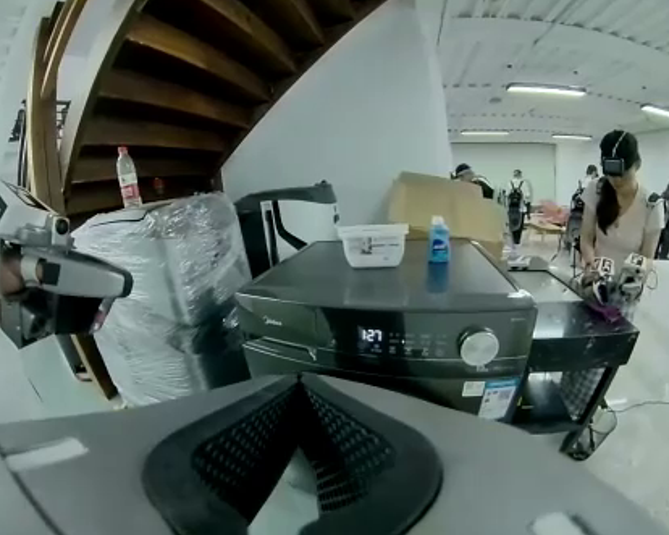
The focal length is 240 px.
### How much further from the camera does the spot at (433, 243) appear to be than the spot at (501, 330)? [mm] A rough figure will do.
Roughly 227 millimetres.

### Is the spot at (281, 356) nearer the camera than the lit display at (370, 337), or is it the reverse?
The lit display at (370, 337).

### distance camera the dial at (480, 348)
[mm] A rough figure will do.
Roughly 363 millimetres.

### If I'm looking through this camera, how far away is the spot at (354, 185)? [mm] A rough figure will do.
Roughly 1722 millimetres.

### Distance of the spot at (332, 243) from the lens? [mm] A rough figure will do.
Roughly 911 millimetres.

